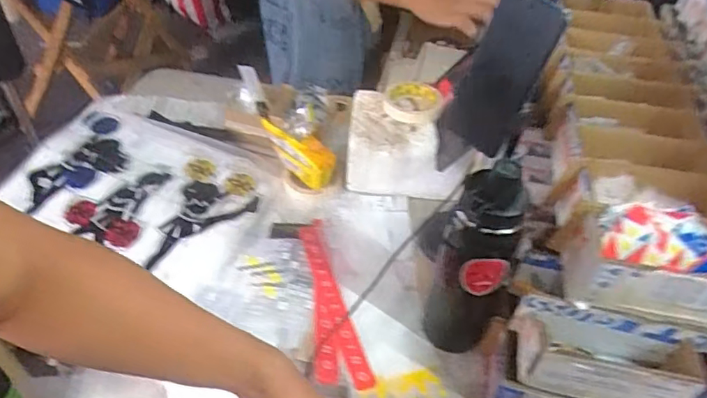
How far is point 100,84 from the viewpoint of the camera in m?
2.472

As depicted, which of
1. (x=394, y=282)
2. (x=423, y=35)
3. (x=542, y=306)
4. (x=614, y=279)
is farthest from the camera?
(x=423, y=35)

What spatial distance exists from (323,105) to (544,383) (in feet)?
2.074

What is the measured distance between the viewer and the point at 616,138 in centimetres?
67.6

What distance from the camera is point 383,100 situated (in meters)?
0.883

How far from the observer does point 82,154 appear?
2.886ft

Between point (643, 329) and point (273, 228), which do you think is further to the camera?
point (273, 228)

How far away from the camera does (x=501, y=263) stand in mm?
555

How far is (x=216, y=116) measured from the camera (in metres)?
1.028

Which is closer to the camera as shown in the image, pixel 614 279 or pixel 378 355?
pixel 614 279

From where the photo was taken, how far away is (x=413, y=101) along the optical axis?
919mm

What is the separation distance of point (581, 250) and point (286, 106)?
631 millimetres

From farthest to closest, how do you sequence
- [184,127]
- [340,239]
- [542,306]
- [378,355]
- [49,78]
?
[49,78], [184,127], [340,239], [378,355], [542,306]

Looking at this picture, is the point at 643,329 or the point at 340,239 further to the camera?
the point at 340,239

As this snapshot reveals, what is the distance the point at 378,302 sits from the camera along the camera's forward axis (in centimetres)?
73.1

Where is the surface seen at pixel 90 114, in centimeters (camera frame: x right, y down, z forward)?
(-47.1, -15.1, 95.6)

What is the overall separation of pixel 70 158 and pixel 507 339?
72.5 centimetres

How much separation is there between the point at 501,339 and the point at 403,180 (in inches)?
12.58

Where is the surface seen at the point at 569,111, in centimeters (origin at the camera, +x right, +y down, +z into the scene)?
(27.7, -11.3, 68.9)

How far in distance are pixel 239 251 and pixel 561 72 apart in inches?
20.71

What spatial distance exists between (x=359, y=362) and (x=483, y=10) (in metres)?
0.509

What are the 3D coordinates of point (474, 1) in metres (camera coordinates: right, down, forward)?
(0.169, -0.276, 0.751)

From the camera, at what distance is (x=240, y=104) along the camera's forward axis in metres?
1.021
